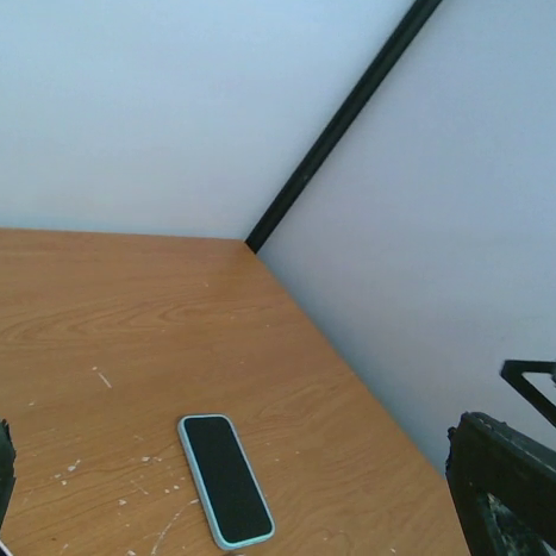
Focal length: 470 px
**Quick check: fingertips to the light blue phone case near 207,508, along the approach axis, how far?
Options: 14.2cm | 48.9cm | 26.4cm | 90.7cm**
26.4cm

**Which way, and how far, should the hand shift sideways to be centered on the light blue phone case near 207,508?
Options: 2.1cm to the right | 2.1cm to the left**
2.1cm to the left

